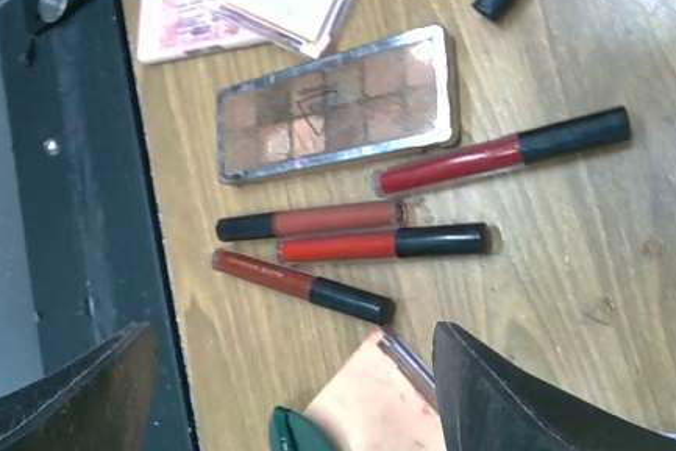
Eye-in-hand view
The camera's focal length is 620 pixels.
Question: If the end effector travels 18cm straight along where it's pointed, does it stop short of the slim dark-red tube @ (494, 155)?
Answer: No.

Question: The eyeshadow palette @ (372, 100): still ahead of the fingertips after they advance 7cm in the direction they face?
Answer: Yes.

Question: Is the eyeshadow palette @ (372, 100) to the gripper's left or to its right?
Answer: Right.

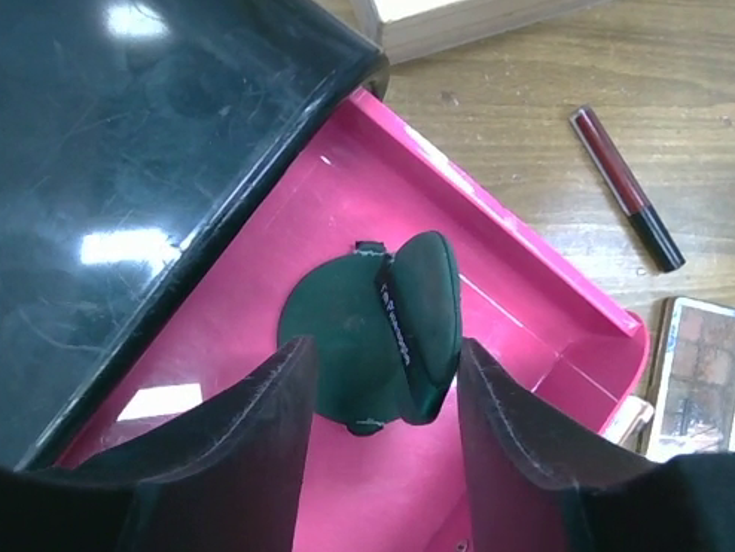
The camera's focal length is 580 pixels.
Question: If the end effector travels 4cm straight along where it's pointed, does it stop short of the eyeshadow palette @ (705, 348)?
Answer: Yes.

Question: Is the eyeshadow palette @ (705, 348) to the gripper's left or to its right?
Answer: Right.

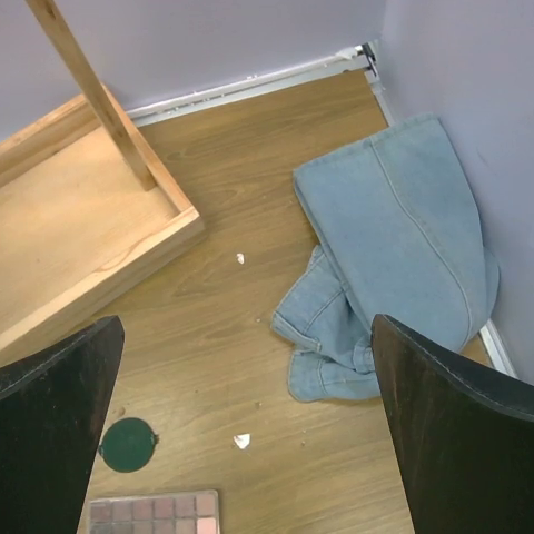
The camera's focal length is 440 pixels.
Question: If the end effector travels 4cm straight along where it's pointed, does it stop short of the round dark-green disc?
Answer: Yes.

Question: Is the blue denim cloth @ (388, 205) to the gripper's left or to its right?
Answer: Right.

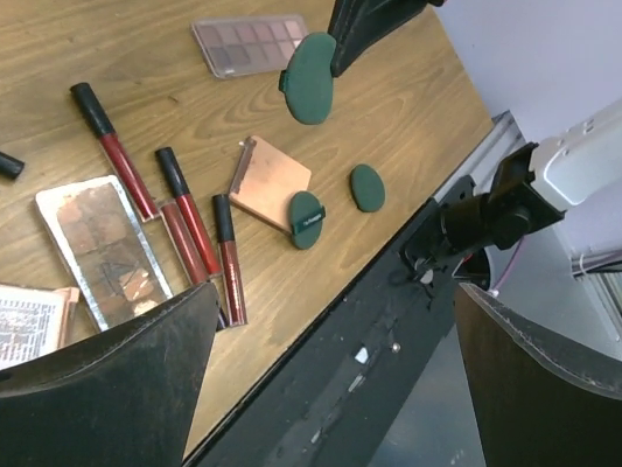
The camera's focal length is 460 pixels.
Question: If the end effector travels 19cm straight along where it's pointed, does it stop short of the eyeshadow palette @ (238, 44)?
Answer: Yes.

Question: Is the slim dark-red tube @ (126, 172) to the gripper's left or to its right?
Answer: Left.

